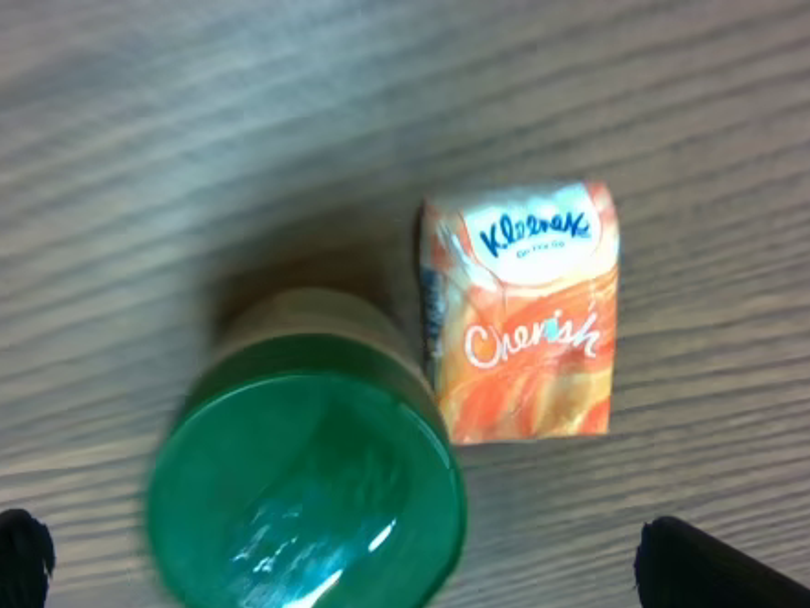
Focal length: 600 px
Input: What's the fingertip-to-target distance if the target is the green-lidded jar at pixel (x=306, y=510)?
Output: 2.3 cm
